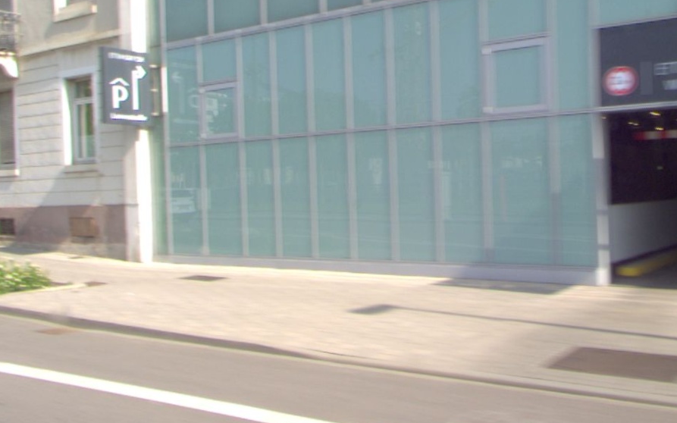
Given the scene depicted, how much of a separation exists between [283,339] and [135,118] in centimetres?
932

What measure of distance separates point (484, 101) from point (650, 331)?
5046 mm

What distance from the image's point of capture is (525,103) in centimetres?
1134

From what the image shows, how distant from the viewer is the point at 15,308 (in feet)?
37.5

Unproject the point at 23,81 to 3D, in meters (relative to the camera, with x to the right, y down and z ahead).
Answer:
(-7.84, -3.17, 19.95)

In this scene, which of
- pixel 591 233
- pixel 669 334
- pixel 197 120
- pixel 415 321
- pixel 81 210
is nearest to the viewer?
pixel 669 334

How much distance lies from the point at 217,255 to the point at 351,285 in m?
4.60

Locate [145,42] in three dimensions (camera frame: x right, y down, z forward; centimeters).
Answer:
(-417, -359, 1707)

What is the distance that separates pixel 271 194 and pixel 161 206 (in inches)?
132

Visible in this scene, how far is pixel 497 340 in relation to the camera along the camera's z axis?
790 cm

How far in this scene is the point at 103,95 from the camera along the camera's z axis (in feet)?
58.7

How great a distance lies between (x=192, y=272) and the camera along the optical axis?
15.1 meters

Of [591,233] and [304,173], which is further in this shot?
[304,173]

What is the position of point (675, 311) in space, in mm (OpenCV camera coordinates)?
(4099, 1185, 8654)

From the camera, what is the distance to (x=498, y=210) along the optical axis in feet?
38.3

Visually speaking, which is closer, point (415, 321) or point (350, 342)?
point (350, 342)

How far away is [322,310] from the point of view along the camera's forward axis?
10.2 meters

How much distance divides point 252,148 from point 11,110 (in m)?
8.90

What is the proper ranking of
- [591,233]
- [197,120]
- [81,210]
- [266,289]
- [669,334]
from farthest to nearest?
[81,210], [197,120], [266,289], [591,233], [669,334]

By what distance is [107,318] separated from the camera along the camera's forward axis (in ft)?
34.1

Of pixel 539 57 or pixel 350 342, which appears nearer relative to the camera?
pixel 350 342

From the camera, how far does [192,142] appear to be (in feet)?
53.5

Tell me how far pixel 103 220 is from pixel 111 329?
8457mm
